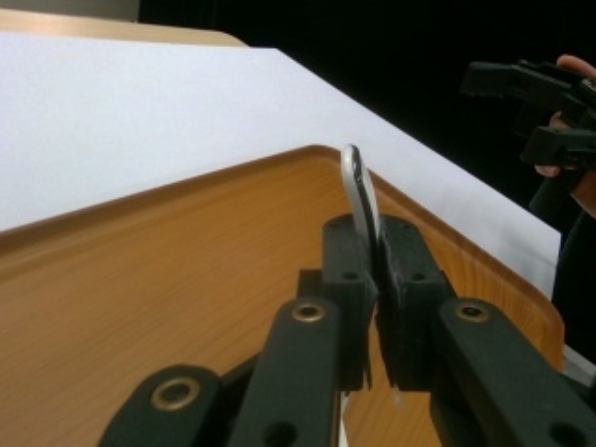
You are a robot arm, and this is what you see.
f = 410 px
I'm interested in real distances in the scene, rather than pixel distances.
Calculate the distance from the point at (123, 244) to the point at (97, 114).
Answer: 0.142 meters
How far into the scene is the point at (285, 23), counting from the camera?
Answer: 1.270 meters
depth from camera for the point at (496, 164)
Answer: 1.068 meters
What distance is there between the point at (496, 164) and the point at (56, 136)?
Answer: 1.064 meters
